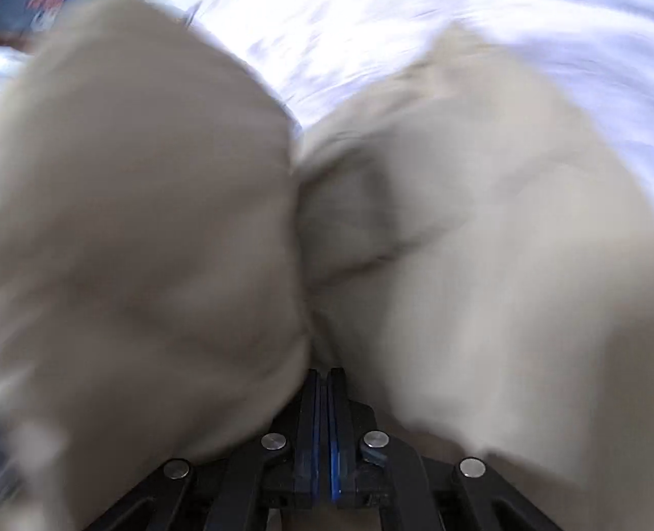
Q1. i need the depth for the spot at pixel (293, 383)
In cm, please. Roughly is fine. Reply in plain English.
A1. In this image, the depth of the spot at pixel (293, 383) is roughly 10 cm.

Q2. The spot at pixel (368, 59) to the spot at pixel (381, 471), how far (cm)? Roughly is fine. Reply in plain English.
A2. The spot at pixel (368, 59) and the spot at pixel (381, 471) sit about 28 cm from each other.

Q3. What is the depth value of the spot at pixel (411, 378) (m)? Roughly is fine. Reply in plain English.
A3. Along the camera's viewing axis, the spot at pixel (411, 378) is 0.10 m out.

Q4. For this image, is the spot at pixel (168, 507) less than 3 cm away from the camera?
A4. Nope

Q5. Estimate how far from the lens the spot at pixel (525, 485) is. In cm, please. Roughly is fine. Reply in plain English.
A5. The distance from the camera to the spot at pixel (525, 485) is 6 cm.

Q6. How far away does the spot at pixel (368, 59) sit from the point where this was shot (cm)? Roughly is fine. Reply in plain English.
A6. Looking through the camera, the spot at pixel (368, 59) is about 23 cm away.

